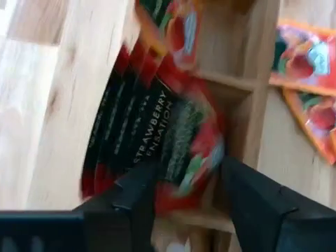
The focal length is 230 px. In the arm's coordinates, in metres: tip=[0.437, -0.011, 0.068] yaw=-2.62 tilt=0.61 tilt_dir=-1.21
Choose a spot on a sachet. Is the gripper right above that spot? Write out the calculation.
Sachet: pixel (190, 143)
Spot straight below the gripper: (192, 168)
Offset right in the image ≈ -0.001 m
Offset up in the image ≈ 0.012 m
Image right, in the arm's axes = (cos(yaw), sin(yaw)) = (cos(-2.62), sin(-2.62)) = (-0.867, -0.498)
Image up, in the arm's axes = (-sin(yaw), cos(yaw)) = (0.498, -0.867)
Move = offset right · image right + offset up · image up = -0.001 · (-0.867, -0.498) + 0.012 · (0.498, -0.867) = (0.007, -0.010) m
Goal = tip + move = (0.437, -0.011) + (0.007, -0.010) = (0.444, -0.021) m
Distance to move = √(0.007² + (-0.010)²) = 0.012 m
Lined up (within 0.02 m)? 0.012 < 0.02, so yes
